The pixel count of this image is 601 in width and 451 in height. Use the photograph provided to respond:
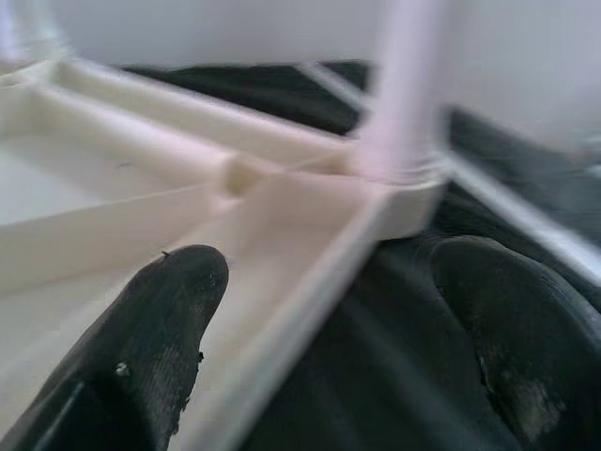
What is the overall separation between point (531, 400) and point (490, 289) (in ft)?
0.071

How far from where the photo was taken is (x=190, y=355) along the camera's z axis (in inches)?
3.02

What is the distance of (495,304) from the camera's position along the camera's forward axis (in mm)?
77

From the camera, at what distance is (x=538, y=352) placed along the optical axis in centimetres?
6.5

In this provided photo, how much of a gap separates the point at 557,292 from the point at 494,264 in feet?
0.047

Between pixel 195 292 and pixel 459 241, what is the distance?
0.066 meters

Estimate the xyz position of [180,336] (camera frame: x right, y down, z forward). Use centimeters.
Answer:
(-2.3, 2.3, 7.3)

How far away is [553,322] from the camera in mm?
64

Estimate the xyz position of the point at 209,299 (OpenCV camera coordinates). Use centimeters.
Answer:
(-2.1, 1.9, 8.8)

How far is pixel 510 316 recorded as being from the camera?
0.072 m

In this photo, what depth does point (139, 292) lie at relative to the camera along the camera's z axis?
0.228 feet

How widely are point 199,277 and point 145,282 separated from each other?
1.3 cm

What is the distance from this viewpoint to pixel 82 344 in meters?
0.061

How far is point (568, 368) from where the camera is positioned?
0.198 ft

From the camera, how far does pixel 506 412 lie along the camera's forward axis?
0.072 meters

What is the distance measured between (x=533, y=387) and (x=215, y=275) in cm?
6.8

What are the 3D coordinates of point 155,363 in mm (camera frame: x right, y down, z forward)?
(-25, 24, 64)
